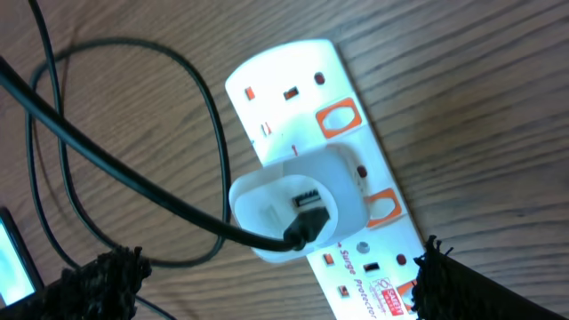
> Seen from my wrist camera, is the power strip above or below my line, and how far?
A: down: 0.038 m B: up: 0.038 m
B
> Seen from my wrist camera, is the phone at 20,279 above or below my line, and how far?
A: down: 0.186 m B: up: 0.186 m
A
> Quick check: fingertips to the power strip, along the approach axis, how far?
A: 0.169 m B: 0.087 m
B
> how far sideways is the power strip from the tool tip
Right: 0.005 m
